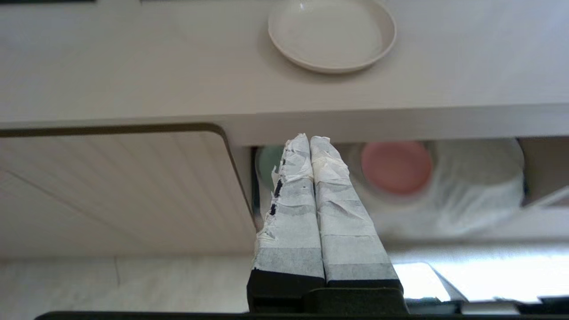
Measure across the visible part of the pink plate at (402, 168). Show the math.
True size: about 19.2 cm
Endpoints: (362, 168), (431, 168)
Size in the image = 431 - 362 = 69 px
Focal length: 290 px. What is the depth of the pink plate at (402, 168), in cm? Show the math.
Distance from the camera = focal length * true size / size in the image = 290 * 19.2 / 69 = 80.7 cm
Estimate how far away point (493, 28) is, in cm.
48.5
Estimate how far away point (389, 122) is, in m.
0.427
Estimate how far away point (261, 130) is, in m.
0.431
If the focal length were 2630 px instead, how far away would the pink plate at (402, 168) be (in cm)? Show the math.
Distance from the camera = focal length * true size / size in the image = 2630 * 19.2 / 69 = 731.8 cm
